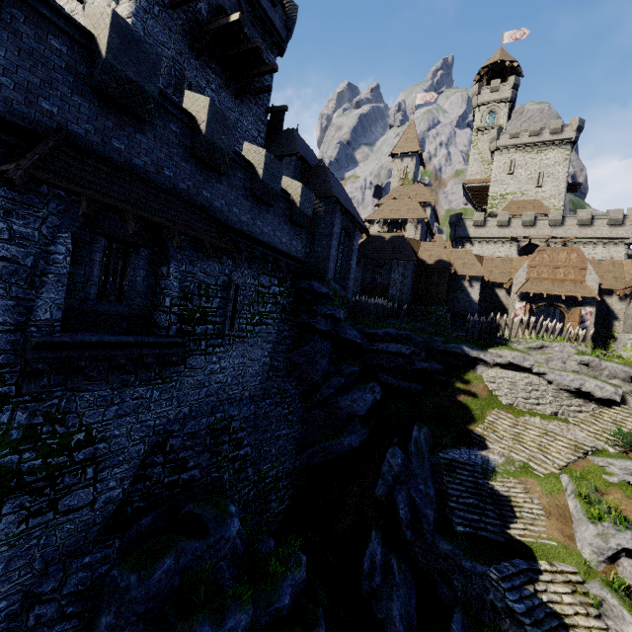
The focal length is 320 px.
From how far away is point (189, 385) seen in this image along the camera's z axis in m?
11.7

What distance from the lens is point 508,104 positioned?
52.3 meters

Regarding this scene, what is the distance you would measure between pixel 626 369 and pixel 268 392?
23.5 m

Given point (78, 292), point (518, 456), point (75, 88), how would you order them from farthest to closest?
point (518, 456) > point (78, 292) > point (75, 88)

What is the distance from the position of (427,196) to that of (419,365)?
973 inches

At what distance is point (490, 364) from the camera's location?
2378 centimetres

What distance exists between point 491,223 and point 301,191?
39.9 metres

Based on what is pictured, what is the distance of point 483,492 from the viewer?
16.1 m

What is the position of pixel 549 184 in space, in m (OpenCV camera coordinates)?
(34.57, -19.52, 46.78)

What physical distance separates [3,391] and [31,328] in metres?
1.48

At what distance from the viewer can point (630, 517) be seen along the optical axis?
14344 mm

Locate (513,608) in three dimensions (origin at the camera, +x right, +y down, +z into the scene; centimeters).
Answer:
(715, 1063, 1147)

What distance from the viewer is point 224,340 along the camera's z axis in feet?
42.9

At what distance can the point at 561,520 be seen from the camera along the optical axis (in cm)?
1461

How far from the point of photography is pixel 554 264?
96.2ft

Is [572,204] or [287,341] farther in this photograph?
[572,204]

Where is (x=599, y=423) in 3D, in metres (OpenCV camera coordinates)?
(17.91, 6.76, 19.94)

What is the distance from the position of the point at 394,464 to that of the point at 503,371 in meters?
12.6

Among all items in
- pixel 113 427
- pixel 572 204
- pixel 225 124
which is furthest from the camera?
pixel 572 204

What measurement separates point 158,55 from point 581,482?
78.1ft

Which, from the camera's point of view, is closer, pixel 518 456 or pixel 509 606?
pixel 509 606

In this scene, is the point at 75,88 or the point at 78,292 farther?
the point at 78,292

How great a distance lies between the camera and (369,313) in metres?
25.4
